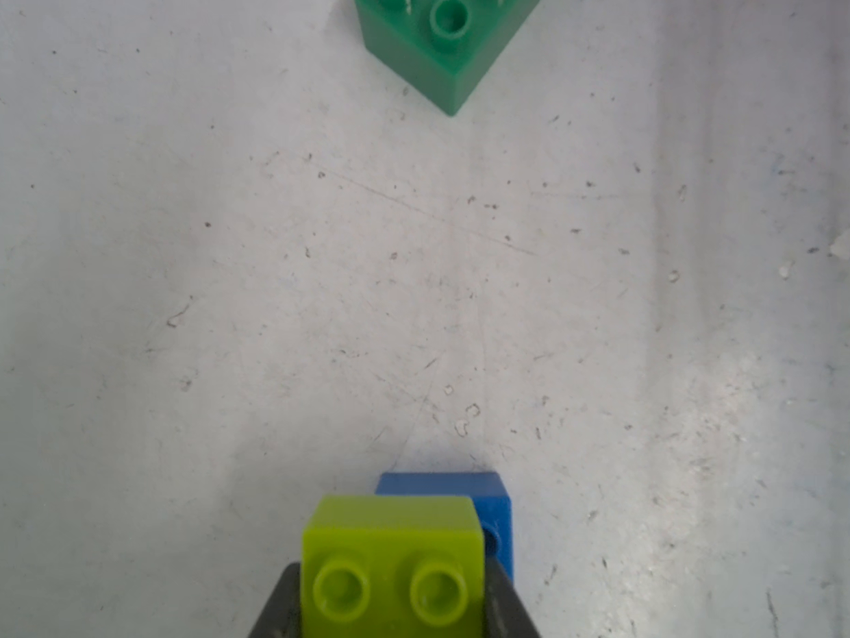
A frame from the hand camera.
Q: does the lime-green square studded brick at (391, 609) fall within 5 cm of gripper tips
(Y/N)
A: Y
